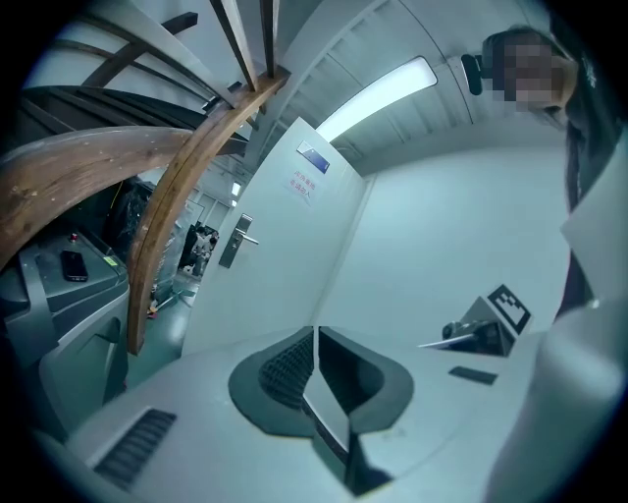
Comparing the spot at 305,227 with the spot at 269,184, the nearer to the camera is the spot at 269,184.
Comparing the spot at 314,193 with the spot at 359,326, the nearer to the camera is the spot at 359,326.
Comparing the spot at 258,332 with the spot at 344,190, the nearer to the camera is the spot at 258,332.
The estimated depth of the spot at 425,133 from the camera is 102.1 cm.
